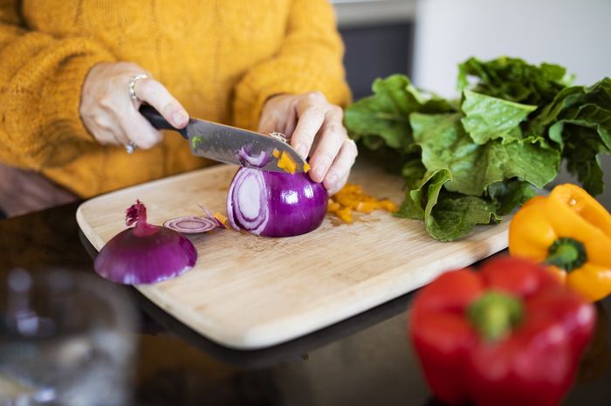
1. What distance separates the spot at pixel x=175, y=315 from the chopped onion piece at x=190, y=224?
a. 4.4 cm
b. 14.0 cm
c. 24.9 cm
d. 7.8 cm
b
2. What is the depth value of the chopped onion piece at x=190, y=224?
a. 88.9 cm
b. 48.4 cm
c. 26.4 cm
a
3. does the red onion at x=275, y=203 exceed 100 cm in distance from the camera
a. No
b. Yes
a
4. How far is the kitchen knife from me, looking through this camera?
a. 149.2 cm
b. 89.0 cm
b
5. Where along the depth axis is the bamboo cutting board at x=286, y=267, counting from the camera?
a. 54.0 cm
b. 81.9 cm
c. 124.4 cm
b
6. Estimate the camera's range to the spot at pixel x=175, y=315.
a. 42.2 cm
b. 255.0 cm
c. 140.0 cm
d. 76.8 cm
d
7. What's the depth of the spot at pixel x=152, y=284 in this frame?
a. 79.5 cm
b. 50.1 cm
a
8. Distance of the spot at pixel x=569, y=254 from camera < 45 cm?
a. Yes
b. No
b
